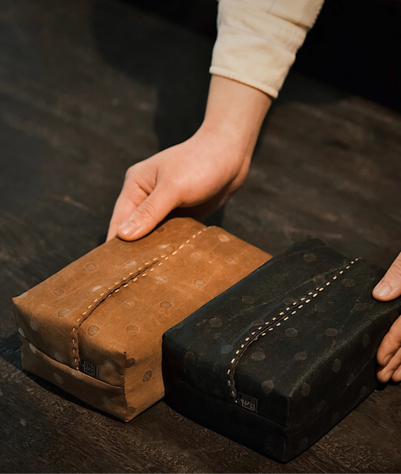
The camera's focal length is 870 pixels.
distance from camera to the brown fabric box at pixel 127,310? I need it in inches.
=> 26.4 inches
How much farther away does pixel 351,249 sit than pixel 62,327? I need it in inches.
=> 9.5 inches
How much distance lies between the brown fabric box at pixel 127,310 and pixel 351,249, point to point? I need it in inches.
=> 12.4 inches
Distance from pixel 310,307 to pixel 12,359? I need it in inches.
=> 10.3 inches
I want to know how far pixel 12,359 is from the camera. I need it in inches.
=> 29.2 inches
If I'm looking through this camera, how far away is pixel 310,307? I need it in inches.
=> 26.3 inches
